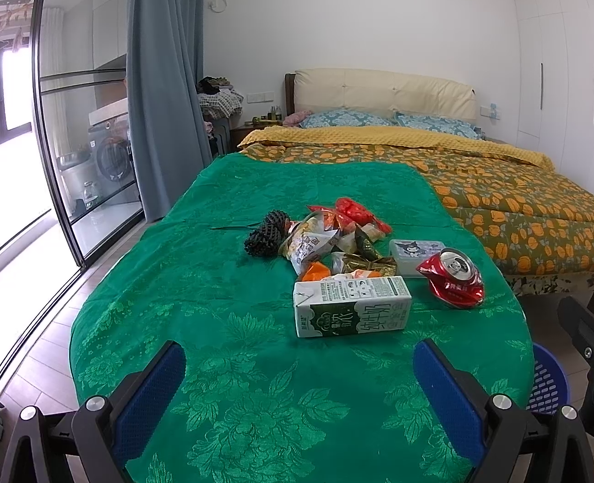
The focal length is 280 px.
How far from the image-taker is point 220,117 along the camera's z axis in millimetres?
2196

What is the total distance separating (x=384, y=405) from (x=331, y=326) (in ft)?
0.323

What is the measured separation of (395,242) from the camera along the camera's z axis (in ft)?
1.326

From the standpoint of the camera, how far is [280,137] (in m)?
1.261

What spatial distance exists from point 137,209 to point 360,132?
1.785 meters

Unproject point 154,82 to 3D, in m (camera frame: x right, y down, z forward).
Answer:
(-0.926, -1.070, 1.460)

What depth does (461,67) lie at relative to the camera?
1.940 meters

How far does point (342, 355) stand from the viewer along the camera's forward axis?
0.263m

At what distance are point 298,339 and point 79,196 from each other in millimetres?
2981

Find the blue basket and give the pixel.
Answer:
(547, 380)

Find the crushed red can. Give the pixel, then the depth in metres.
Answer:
(453, 276), 0.299 metres

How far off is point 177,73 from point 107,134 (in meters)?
0.975

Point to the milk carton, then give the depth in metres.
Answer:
(353, 306), 0.266 metres

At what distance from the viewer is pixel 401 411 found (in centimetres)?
20.1

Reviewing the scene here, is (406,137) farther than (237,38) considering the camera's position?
No

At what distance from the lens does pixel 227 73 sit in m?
2.322

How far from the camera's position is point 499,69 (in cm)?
183.8

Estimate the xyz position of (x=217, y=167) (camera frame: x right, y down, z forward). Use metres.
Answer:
(-0.237, -0.226, 0.801)

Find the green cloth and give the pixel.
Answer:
(218,308)

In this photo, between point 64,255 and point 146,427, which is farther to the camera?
point 64,255

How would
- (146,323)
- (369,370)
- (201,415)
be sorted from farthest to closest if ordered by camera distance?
(146,323) → (369,370) → (201,415)
